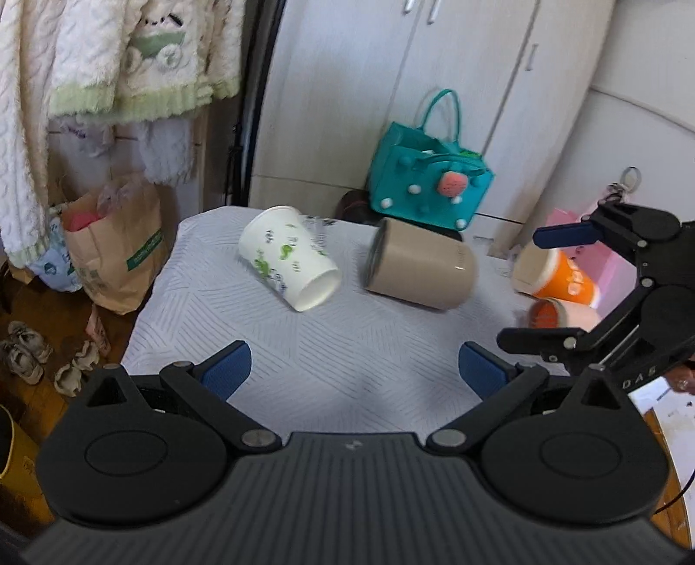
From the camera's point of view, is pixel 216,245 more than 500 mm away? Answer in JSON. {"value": false}
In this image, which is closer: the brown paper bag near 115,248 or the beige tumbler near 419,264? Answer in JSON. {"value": "beige tumbler"}
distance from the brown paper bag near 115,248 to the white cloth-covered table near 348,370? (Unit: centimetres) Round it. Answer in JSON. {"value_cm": 78}
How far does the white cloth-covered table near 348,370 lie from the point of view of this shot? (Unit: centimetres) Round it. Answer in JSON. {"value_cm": 26}
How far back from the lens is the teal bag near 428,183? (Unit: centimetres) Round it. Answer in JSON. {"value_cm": 77}
